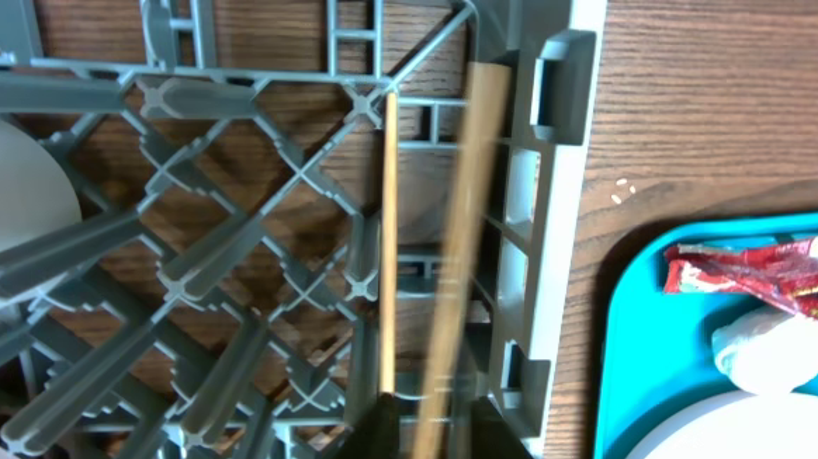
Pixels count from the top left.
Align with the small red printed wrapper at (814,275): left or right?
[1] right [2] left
1
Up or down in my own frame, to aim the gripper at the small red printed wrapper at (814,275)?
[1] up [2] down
2
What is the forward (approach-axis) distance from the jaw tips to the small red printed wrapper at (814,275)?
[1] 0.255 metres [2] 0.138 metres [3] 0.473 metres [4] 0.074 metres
2
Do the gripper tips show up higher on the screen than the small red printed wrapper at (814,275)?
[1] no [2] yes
1
